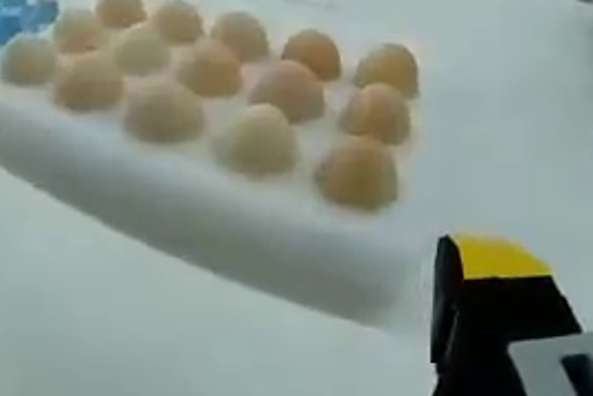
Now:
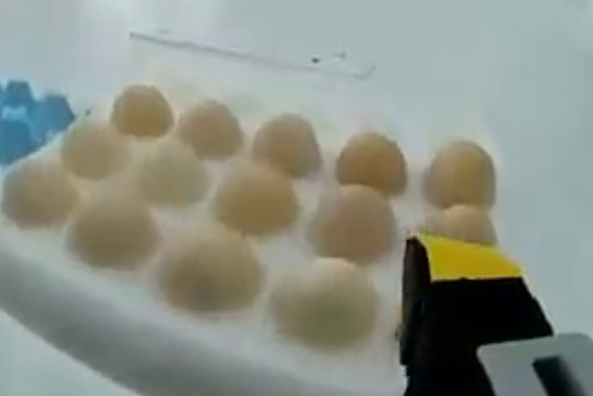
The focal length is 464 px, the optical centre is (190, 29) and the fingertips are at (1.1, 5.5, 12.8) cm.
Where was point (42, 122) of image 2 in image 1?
[35, 18]
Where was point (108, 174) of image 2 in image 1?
[89, 50]
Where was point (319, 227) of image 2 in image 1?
[261, 92]
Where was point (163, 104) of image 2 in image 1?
[138, 3]
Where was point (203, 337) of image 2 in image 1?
[157, 163]
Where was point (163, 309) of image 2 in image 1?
[126, 141]
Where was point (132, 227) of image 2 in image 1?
[106, 86]
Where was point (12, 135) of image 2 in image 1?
[8, 27]
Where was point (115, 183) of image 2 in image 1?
[94, 56]
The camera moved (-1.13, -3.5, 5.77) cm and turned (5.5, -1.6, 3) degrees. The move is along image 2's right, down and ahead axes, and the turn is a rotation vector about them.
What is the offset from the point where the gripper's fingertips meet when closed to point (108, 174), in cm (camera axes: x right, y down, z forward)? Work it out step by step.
Same point in image 1: (89, 50)
Lens distortion: too large to triangulate
Estimated depth ≈ 25.7 cm
Right of the camera ≈ -4.7 cm
Down from the camera ≈ 8.4 cm
Offset = (right, down, depth) − fingertips = (-4.7, 8.4, 25.7) − (1.1, 5.5, 12.8) = (-5.8, 2.9, 12.9) cm
Between the fingers? no
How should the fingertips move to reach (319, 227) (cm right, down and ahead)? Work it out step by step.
Same point in image 1: (261, 92)
Lens distortion: too large to triangulate
Estimated depth ≈ 19.8 cm
Right of the camera ≈ 6.1 cm
Down from the camera ≈ 9.3 cm
Offset = (right, down, depth) − fingertips = (6.1, 9.3, 19.8) − (1.1, 5.5, 12.8) = (5.0, 3.8, 7.0) cm
Between the fingers? no
